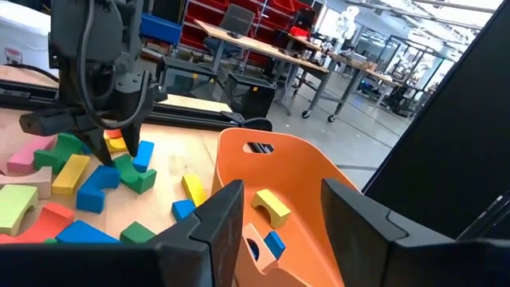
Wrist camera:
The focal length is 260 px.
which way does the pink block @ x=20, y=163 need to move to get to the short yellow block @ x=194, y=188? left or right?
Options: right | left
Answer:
right
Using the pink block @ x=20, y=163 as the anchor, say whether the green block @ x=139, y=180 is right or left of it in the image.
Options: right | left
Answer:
right
